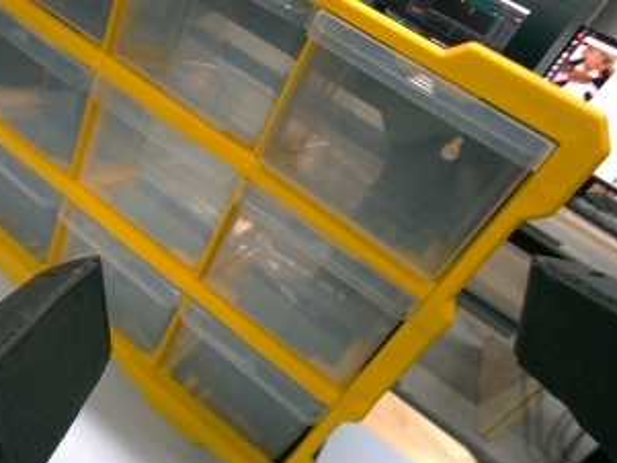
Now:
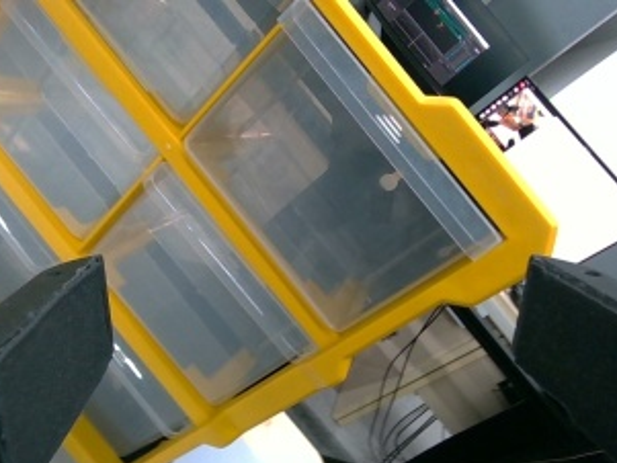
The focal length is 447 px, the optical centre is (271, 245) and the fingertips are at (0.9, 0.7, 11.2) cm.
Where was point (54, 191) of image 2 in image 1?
[166, 238]
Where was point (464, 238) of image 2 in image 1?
[519, 155]
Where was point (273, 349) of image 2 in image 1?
[383, 314]
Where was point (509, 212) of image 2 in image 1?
[554, 120]
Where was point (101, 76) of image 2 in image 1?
[184, 130]
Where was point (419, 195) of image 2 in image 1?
[464, 130]
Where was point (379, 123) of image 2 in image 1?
[411, 83]
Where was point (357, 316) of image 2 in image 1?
[448, 259]
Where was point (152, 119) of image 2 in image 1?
[230, 149]
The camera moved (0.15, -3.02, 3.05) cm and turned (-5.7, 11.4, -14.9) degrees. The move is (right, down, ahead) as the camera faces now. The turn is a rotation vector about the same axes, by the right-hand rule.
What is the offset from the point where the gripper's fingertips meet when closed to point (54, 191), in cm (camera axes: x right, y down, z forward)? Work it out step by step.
Same point in image 1: (166, 238)
Lens distortion: small
With the camera's turn undone = (166, 238) rotated by (5.7, -11.4, 14.9) degrees = (78, 150)
Shift in y = 150 − 191 = -41 px
Pixels from centre = 150 − 245 = -95 px
Depth = (focal length × move down − pixels from centre × move ahead) ÷ shift = (447 × (-3.02) − (-95) × 3.05) ÷ (-41) = (-1349.94 − (-289.75)) ÷ (-41) = -1060.19 ÷ (-41) = 25.9 cm
Right of the camera = (x − centre x) × depth ÷ focal length = (54 − 271) × 25.9 ÷ 447 = -12.6 cm
Down from the camera = (y − centre y) × depth ÷ focal length = (191 − 245) × 25.9 ÷ 447 = -3.1 cm
From the fingertips = (right, down, depth) − fingertips = (-12.6, -3.1, 25.9) − (0.9, 0.7, 11.2) = (-13.5, -3.8, 14.7) cm
Is that point where the fingertips would close? no
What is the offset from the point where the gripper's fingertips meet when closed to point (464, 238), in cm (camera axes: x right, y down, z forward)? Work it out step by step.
Same point in image 1: (519, 155)
Lens distortion: small
With the camera's turn undone = (519, 155) rotated by (5.7, -11.4, 14.9) degrees = (436, 170)
Shift in y = 170 − 238 = -68 px
Pixels from centre = 170 − 245 = -75 px
Depth = (focal length × move down − pixels from centre × move ahead) ÷ shift = (447 × (-3.02) − (-75) × 3.05) ÷ (-68) = (-1349.94 − (-228.75)) ÷ (-68) = -1121.19 ÷ (-68) = 16.5 cm
Right of the camera = (x − centre x) × depth ÷ focal length = (464 − 271) × 16.5 ÷ 447 = 7.1 cm
Down from the camera = (y − centre y) × depth ÷ focal length = (238 − 245) × 16.5 ÷ 447 = -0.3 cm
From the fingertips = (right, down, depth) − fingertips = (7.1, -0.3, 16.5) − (0.9, 0.7, 11.2) = (6.2, -1.0, 5.3) cm
Is that point where the fingertips would close? no
